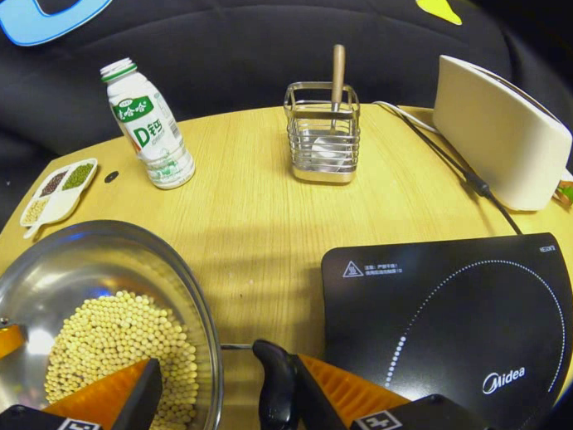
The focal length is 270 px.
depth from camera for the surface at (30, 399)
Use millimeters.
99 millimeters
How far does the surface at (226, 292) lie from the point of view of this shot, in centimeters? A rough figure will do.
23 centimeters
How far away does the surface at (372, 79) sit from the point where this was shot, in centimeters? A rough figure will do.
56 centimeters
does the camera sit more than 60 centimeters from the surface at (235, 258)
No
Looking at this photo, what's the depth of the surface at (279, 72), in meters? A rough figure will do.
0.52 meters
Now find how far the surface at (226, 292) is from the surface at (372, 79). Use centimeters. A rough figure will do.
63 centimeters
